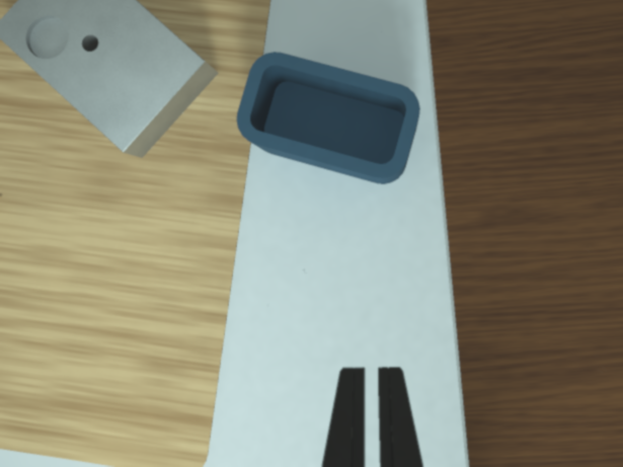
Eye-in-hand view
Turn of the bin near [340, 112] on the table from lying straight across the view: 16 deg
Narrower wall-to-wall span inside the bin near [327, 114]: 3.9 centimetres
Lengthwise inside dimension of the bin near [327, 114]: 8.5 centimetres
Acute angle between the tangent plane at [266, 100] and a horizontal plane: 89 deg
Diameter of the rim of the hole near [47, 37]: 2.7 centimetres
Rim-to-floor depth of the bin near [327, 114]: 3.6 centimetres
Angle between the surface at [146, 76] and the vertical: 90 deg
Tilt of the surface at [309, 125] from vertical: 90 deg
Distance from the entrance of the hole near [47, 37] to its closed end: 0.4 centimetres
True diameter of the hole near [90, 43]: 1.1 centimetres
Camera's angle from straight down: 8 deg
